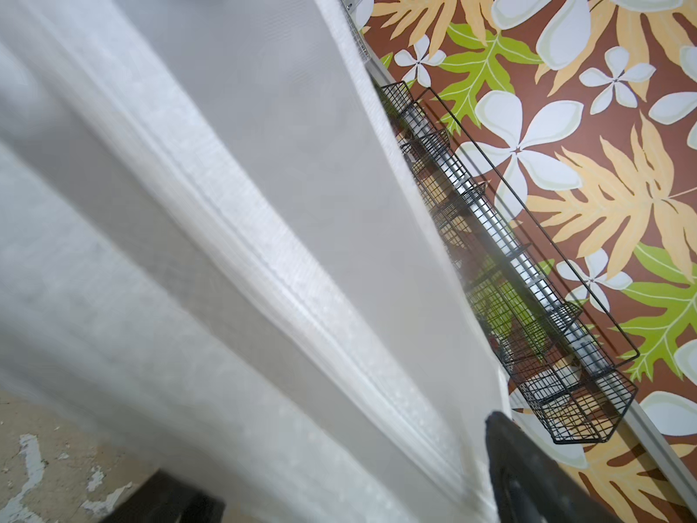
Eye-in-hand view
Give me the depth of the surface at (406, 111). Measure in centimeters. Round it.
It's roughly 57 cm from the lens.
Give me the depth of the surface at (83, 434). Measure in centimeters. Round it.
It's roughly 25 cm from the lens.
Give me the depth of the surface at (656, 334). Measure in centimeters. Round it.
It's roughly 45 cm from the lens.
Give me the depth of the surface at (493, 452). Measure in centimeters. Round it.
It's roughly 9 cm from the lens.
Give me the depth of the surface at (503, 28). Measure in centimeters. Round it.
It's roughly 52 cm from the lens.
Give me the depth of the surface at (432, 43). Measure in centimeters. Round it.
It's roughly 58 cm from the lens.
